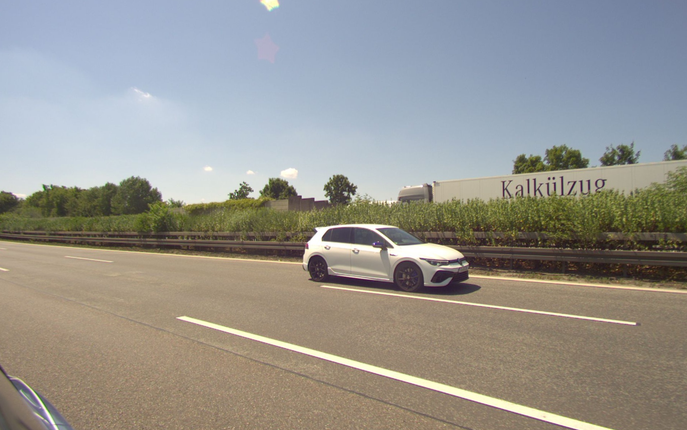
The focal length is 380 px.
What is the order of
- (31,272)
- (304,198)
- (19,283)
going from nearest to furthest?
(19,283)
(31,272)
(304,198)

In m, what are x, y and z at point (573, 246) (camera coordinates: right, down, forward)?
(6.06, 0.80, 9.96)

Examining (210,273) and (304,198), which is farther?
(304,198)

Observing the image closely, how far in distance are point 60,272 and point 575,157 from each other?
110ft

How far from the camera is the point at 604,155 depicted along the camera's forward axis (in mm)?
27928

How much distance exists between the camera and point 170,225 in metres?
22.7

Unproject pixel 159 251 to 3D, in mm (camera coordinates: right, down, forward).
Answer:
(-10721, 2069, 22249)

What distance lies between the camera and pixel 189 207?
58.1 metres

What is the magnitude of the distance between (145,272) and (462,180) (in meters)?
18.0

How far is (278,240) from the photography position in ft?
36.5

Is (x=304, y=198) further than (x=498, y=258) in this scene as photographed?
Yes

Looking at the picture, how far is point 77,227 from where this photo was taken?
106 feet

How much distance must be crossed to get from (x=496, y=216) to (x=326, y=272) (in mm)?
5339

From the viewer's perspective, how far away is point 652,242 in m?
9.08

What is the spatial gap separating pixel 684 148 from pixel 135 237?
36766 mm

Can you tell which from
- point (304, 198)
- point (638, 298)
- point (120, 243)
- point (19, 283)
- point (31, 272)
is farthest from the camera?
point (304, 198)

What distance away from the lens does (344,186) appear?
4813 centimetres

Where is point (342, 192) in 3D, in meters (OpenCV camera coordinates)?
(-0.06, -2.73, 48.68)

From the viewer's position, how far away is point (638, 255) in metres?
8.81

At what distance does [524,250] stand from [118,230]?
2617 cm

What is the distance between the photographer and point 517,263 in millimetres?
10917

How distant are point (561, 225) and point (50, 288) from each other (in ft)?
42.7

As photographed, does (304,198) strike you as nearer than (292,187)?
Yes
